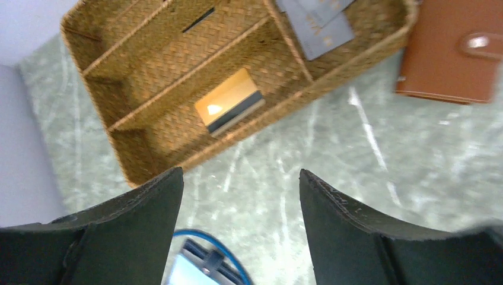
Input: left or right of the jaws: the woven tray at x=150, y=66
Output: Left.
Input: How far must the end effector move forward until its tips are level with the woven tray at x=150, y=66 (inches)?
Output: 9 inches.
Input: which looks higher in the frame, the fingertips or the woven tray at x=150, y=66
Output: The woven tray at x=150, y=66.
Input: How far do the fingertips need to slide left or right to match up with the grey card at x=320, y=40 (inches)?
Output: 3 inches to the right.
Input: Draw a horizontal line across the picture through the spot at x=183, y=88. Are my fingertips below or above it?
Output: Below.
